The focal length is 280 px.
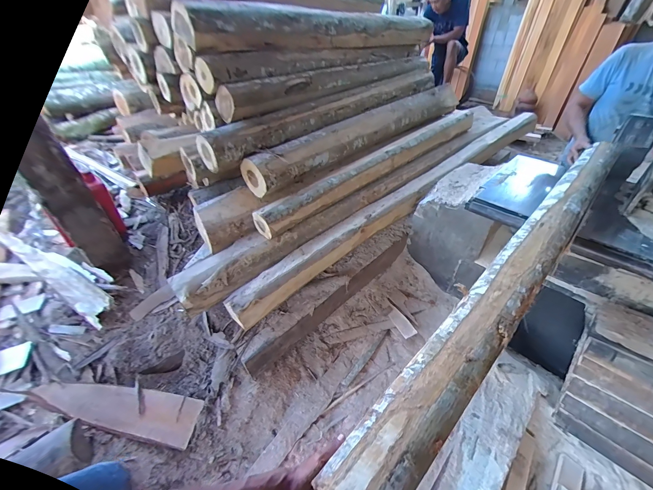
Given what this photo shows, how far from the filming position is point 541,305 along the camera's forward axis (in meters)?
1.66

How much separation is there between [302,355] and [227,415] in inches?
17.90

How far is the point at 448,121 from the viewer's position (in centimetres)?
208.3

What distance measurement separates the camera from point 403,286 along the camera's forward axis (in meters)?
1.89

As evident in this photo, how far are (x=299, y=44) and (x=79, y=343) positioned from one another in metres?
1.81

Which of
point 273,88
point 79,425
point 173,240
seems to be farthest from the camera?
point 173,240

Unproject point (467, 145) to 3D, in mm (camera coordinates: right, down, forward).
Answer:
(1092, -767, 2144)

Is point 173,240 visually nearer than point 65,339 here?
No

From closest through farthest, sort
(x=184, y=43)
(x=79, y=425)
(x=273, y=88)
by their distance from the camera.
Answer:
(x=79, y=425), (x=184, y=43), (x=273, y=88)

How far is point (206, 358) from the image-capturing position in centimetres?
138.1

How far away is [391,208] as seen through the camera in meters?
1.68

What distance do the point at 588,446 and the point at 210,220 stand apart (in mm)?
2133

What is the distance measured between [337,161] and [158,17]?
1.03m

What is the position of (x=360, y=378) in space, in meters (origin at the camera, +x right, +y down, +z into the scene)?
(0.184, 0.714, 1.489)

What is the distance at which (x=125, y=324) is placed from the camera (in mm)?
1389

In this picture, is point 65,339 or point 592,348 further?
point 65,339

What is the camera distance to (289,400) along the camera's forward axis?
1.39 meters

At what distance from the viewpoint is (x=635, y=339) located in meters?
1.02

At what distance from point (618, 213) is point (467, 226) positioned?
59.6 cm

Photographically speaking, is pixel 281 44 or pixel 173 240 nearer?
pixel 281 44

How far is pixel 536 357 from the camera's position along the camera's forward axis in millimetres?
1670

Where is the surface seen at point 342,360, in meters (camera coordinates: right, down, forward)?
(0.090, 0.639, 1.537)

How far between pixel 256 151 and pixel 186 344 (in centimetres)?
101.9
